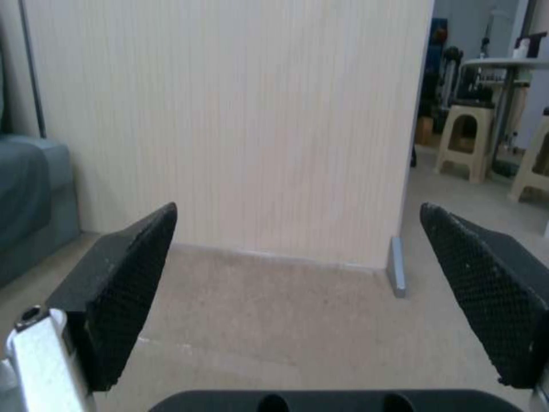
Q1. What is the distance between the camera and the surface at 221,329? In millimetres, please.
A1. 783 millimetres

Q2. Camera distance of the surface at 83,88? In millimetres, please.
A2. 1013 millimetres

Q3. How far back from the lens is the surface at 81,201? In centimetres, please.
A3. 115.8 centimetres

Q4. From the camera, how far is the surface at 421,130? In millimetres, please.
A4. 3598 millimetres

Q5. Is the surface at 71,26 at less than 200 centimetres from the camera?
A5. Yes

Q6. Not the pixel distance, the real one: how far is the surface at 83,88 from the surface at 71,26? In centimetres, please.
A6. 15.7 centimetres

